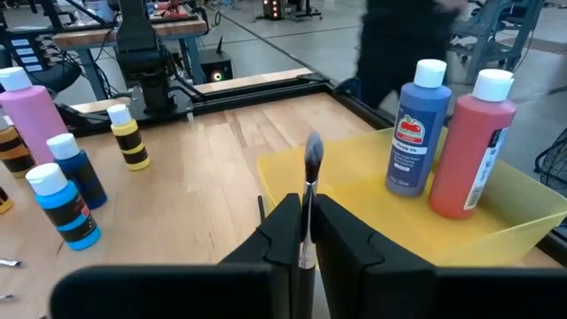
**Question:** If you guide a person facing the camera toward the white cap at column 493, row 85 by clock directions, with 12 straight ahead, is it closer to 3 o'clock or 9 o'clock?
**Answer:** 9 o'clock

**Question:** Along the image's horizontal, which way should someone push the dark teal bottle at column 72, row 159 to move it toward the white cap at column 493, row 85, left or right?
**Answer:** Right

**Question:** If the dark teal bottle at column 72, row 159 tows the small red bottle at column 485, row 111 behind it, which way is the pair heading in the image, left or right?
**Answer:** Left

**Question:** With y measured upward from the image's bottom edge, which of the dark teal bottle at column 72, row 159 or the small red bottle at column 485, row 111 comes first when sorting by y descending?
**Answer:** The small red bottle

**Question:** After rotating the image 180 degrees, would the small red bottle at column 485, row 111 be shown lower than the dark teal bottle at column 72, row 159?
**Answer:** Yes

